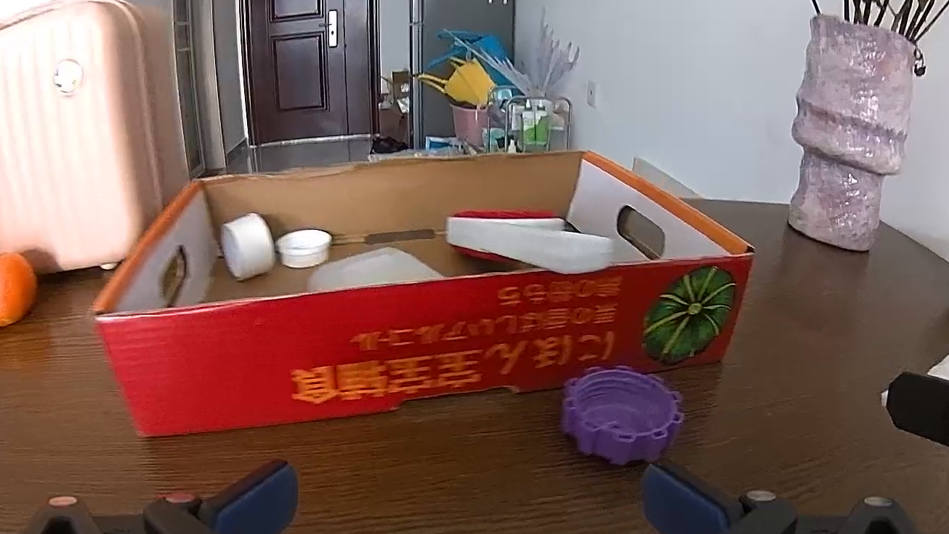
### Which one is farther, camera-wise: the purple cap @ <621, 415> or the white bottle cap @ <307, 247>?
The white bottle cap

### What's the camera's distance to the red cardboard box @ <206, 349> in cm? Roughly is fine.
Approximately 21 cm

### How far is the red cardboard box @ <206, 349> away from the white bottle cap @ <307, 247> in cm? Roughly is fine.
Approximately 20 cm

### Find the true width of the purple cap @ <621, 415>. Use cm. Roughly is fine.
Approximately 5 cm

